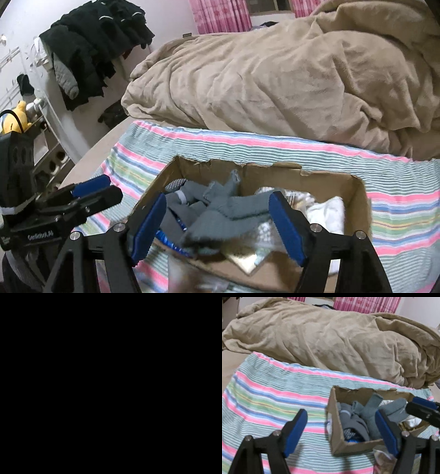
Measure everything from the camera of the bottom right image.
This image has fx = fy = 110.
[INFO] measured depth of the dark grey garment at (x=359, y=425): 0.171 m
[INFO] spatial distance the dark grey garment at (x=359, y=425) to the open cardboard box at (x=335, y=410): 0.047 m
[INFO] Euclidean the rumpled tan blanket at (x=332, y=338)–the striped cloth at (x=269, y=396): 0.274 m
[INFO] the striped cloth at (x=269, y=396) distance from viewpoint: 0.228 m
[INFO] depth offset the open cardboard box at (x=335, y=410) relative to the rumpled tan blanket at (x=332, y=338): -0.187 m
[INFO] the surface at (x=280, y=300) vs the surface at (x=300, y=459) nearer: The surface at (x=300, y=459)
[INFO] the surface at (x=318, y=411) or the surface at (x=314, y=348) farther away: The surface at (x=314, y=348)
